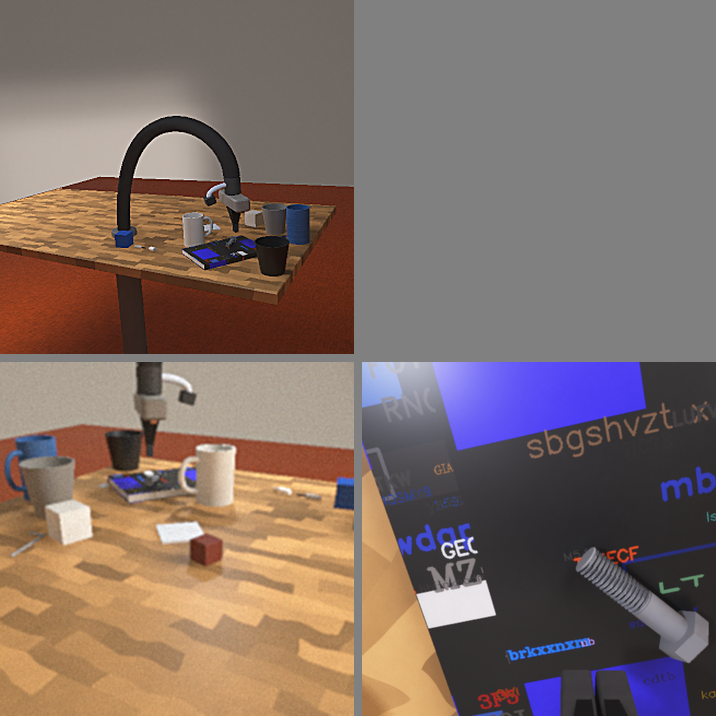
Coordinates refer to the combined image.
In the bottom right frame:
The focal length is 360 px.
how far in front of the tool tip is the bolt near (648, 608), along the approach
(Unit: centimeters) 3.2 centimeters.
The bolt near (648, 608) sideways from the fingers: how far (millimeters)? It's 24 millimeters right.
